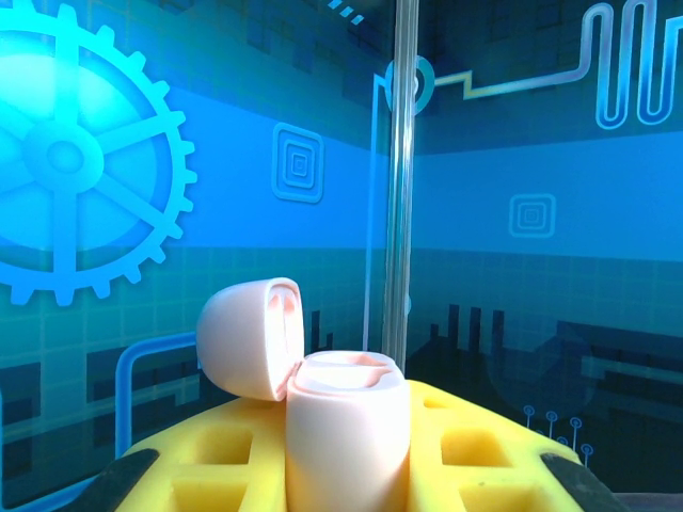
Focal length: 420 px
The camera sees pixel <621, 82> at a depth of 25.0 in.
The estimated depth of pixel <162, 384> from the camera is 19.5 in.
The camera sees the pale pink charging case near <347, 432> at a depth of 2.3 in.
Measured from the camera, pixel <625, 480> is 25.2 in away.
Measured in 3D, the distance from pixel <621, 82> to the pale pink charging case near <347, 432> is 30.7 in.
